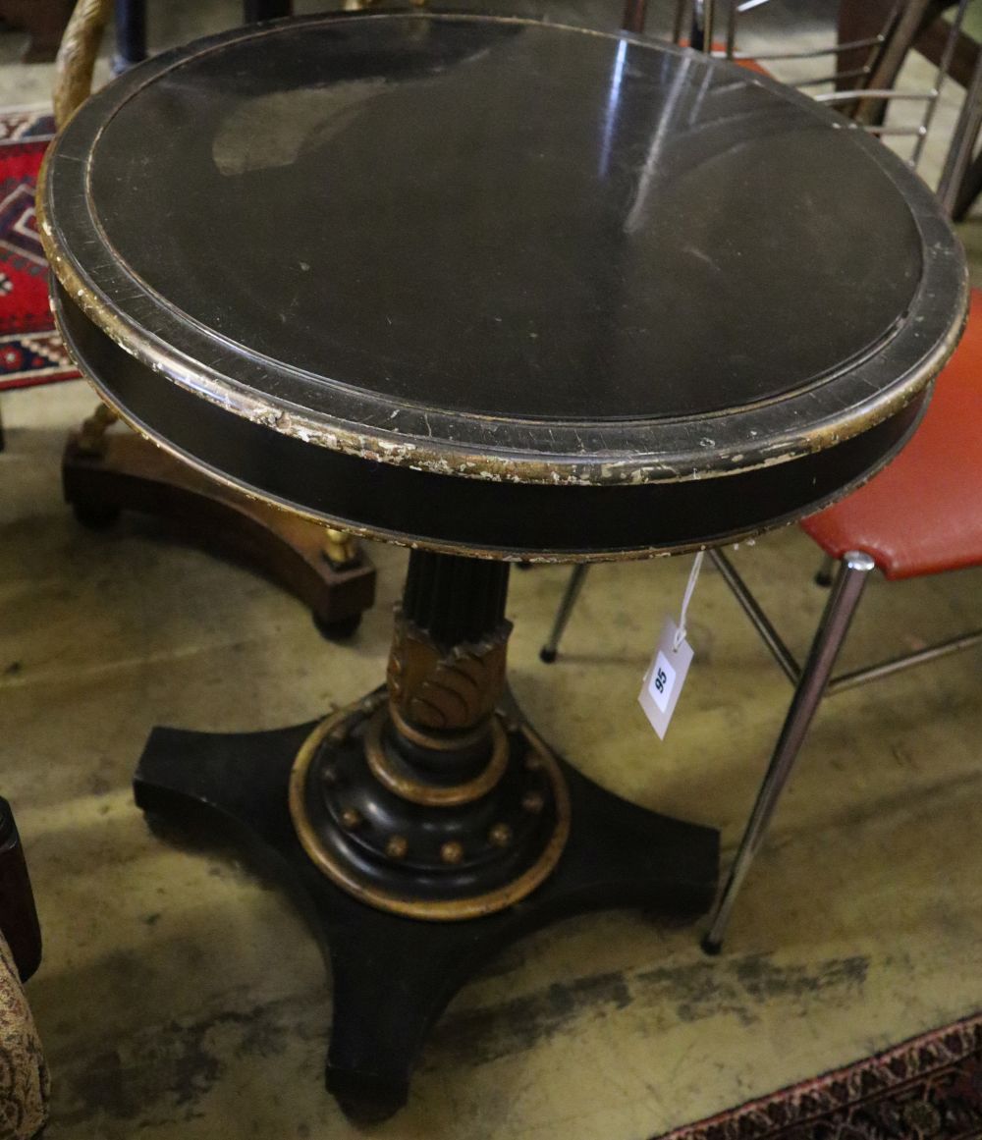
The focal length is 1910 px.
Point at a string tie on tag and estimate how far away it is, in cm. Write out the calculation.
Location: (686, 600)
Endpoints: (676, 651), (700, 551)
Size in pixels = √((700 - 676)² + (651 - 551)²) = 103 px
Real size ≈ 7.1 cm
Depth = focal length · real size / size in pixels = 1910 · 7.1 / 103 = 131.7 cm
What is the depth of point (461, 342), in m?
1.072
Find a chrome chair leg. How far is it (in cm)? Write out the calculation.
Location: (795, 730)
Endpoints: (706, 952), (860, 552)
Size in pixels = √((860 - 706)² + (952 - 552)²) = 429 px
Real size ≈ 30.7 cm
Depth = focal length · real size / size in pixels = 1910 · 30.7 / 429 = 136.7 cm
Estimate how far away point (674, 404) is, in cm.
105.4
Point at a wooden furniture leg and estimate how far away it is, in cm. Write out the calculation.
Location: (217, 521)
Endpoints: (66, 446), (374, 599)
Size in pixels = √((374 - 66)² + (599 - 446)²) = 344 px
Real size ≈ 31.3 cm
Depth = focal length · real size / size in pixels = 1910 · 31.3 / 344 = 173.8 cm
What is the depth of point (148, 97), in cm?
124.1
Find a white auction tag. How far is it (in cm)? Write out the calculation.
Location: (670, 663)
Endpoints: (658, 737), (699, 551)
Size in pixels = √((699 - 658)² + (737 - 551)²) = 190 px
Real size ≈ 13.2 cm
Depth = focal length · real size / size in pixels = 1910 · 13.2 / 190 = 132.7 cm
